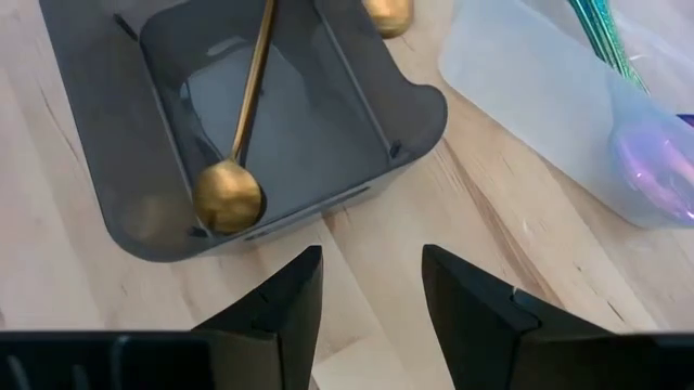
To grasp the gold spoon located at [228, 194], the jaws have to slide left.
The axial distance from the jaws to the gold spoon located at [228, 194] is 3.3 inches.
